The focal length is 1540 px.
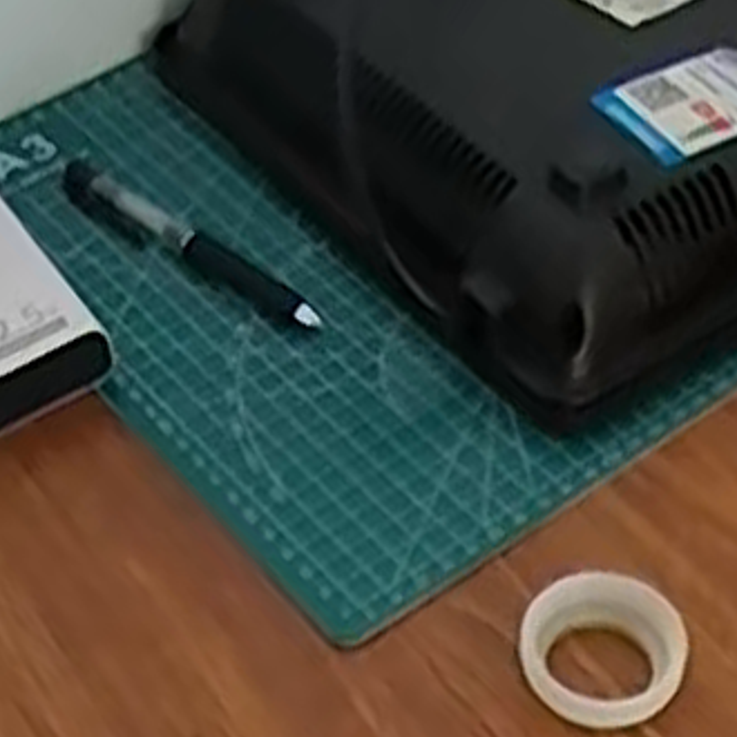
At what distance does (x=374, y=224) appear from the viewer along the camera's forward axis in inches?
20.67

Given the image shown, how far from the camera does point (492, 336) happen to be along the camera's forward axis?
0.512m

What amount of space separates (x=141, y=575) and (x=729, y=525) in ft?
0.608

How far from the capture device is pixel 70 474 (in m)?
0.507

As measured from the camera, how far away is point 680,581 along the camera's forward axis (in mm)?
479

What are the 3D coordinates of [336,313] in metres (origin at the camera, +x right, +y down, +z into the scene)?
(-0.012, -0.020, 0.557)

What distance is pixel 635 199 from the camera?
1.683 feet

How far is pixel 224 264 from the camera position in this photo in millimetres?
569

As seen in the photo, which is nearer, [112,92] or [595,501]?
[595,501]

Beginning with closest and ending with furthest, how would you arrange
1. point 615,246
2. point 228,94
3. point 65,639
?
point 65,639
point 615,246
point 228,94

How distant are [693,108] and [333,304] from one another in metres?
0.142

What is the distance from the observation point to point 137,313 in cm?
56.0

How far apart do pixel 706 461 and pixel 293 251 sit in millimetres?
173

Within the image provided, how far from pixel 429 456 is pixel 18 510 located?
0.446ft

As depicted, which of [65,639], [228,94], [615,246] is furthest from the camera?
[228,94]

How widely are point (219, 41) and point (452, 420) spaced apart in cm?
20.2

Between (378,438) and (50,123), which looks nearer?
(378,438)

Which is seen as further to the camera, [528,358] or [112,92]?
[112,92]

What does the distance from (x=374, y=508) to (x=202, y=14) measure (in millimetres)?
249

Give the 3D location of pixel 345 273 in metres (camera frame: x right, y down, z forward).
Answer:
(-0.009, -0.035, 0.577)

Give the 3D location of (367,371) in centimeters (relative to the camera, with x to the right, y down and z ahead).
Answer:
(-0.1, 0.1, 53.7)

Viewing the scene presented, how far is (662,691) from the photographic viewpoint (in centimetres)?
44.0

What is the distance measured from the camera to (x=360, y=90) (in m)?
0.518
